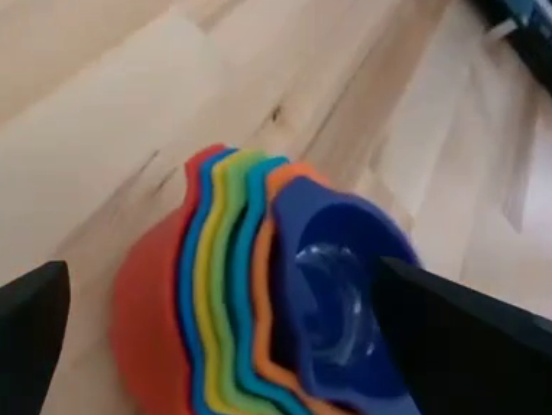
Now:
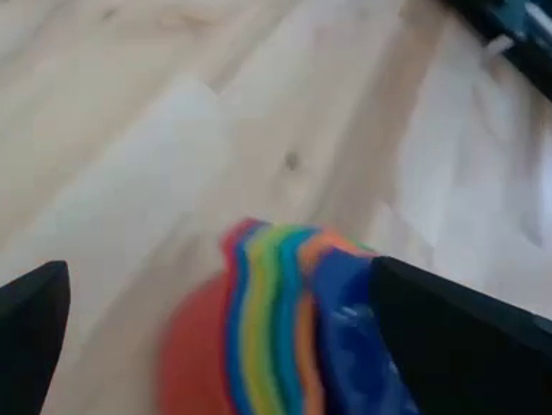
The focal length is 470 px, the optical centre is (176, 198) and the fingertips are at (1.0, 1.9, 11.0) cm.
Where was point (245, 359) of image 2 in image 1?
[196, 280]
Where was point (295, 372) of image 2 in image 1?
[250, 299]
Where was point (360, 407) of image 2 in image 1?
[315, 341]
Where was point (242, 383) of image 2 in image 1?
[190, 304]
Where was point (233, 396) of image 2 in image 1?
[180, 317]
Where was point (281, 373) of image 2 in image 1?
[234, 300]
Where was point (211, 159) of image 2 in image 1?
[192, 99]
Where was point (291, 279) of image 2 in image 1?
[254, 203]
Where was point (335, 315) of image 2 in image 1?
[297, 249]
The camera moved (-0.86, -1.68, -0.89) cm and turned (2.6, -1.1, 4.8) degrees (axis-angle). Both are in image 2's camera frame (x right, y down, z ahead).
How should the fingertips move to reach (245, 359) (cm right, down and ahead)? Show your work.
Same point in image 1: (196, 280)
Lens distortion: small
With the camera's turn undone = (196, 280) rotated by (-2.6, 1.1, -4.8) degrees = (213, 300)
Disparity in y = 300 − 359 = -59 px
Pixels from centre = 300 − 198 = 102 px
Depth = (focal length × move down − pixels from centre × move ahead) / disparity = (470 × (-1.68) − 102 × (-0.89)) / (-59) = (-789.6 − (-90.78)) / (-59) = -698.82 / (-59) = 11.8 cm
Right of the camera = (x − centre x) × depth / focal length = (245 − 176) × 11.8 / 470 = 1.7 cm
Down from the camera = (y − centre y) × depth / focal length = (359 − 198) × 11.8 / 470 = 4.0 cm
From the fingertips = (right, down, depth) − fingertips = (1.7, 4.0, 11.8) − (1.0, 1.9, 11.0) = (0.7, 2.1, 0.8) cm
Would the fingertips close on that exact spot? no
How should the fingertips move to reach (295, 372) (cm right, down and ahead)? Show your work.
Same point in image 1: (250, 299)
Lens distortion: small
With the camera's turn undone = (250, 299) rotated by (-2.6, 1.1, -4.8) degrees = (269, 315)
Disparity in y = 315 − 372 = -57 px
Pixels from centre = 315 − 198 = 117 px
Depth = (focal length × move down − pixels from centre × move ahead) / disparity = (470 × (-1.68) − 117 × (-0.89)) / (-57) = (-789.6 − (-104.13)) / (-57) = -685.47 / (-57) = 12.0 cm
Right of the camera = (x − centre x) × depth / focal length = (295 − 176) × 12.0 / 470 = 3.0 cm
Down from the camera = (y − centre y) × depth / focal length = (372 − 198) × 12.0 / 470 = 4.4 cm
From the fingertips = (right, down, depth) − fingertips = (3.0, 4.4, 12.0) − (1.0, 1.9, 11.0) = (2.0, 2.5, 1.0) cm
Would the fingertips close on that exact spot? no
